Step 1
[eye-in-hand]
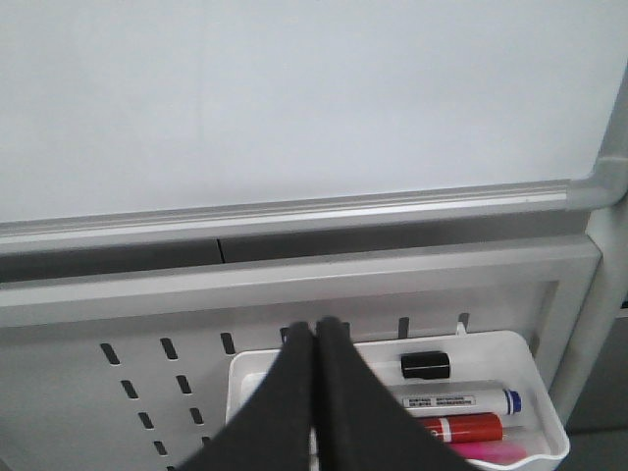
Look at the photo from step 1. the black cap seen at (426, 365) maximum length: 3.3 cm
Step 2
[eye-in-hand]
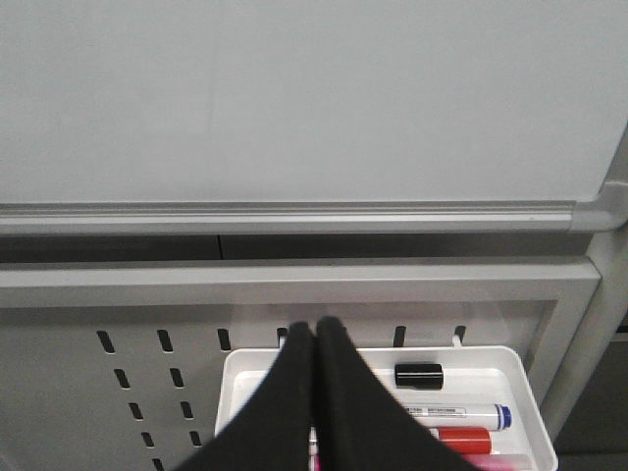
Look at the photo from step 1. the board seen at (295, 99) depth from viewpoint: 24.6 cm
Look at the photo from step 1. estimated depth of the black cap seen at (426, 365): 33.4 cm
